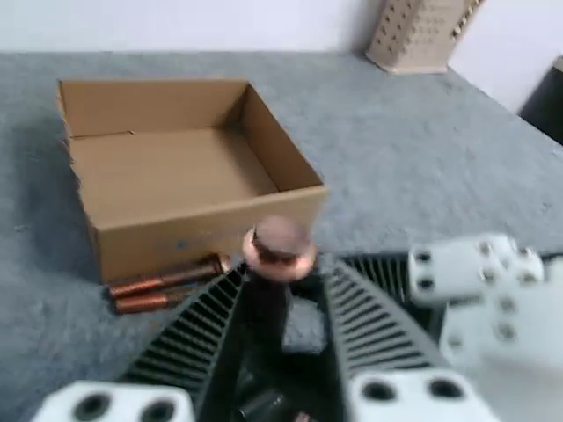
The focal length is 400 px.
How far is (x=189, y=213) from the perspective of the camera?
0.765 feet

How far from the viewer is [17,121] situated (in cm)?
32.8

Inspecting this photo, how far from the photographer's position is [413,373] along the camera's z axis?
0.079 m

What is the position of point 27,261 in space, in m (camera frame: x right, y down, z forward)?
(-0.154, 0.031, 0.242)

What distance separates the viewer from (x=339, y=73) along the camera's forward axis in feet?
1.852

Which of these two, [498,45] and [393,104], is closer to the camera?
[393,104]

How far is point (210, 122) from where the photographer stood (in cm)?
37.6

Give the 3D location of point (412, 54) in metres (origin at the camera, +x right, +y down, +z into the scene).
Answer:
(0.205, -0.245, 0.626)

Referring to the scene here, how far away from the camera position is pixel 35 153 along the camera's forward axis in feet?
1.011

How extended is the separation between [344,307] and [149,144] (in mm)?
289

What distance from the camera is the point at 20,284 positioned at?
0.755 feet

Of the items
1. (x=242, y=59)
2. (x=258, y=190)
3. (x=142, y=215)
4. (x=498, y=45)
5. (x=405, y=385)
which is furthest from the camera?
(x=498, y=45)

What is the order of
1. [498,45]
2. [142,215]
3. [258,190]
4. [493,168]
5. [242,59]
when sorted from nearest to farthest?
[142,215] → [258,190] → [493,168] → [242,59] → [498,45]

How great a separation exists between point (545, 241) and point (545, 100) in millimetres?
989

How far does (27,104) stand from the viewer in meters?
0.347

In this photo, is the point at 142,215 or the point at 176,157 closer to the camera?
the point at 142,215

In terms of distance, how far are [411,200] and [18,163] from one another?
0.335 meters

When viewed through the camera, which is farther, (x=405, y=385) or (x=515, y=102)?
(x=515, y=102)

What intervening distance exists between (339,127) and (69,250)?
30.5 centimetres

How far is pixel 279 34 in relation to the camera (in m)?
0.550

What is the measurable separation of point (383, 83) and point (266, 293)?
1.734ft

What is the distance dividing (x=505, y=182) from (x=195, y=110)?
35.1 cm

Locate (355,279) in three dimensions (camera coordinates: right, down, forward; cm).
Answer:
(2.1, 1.9, 11.2)
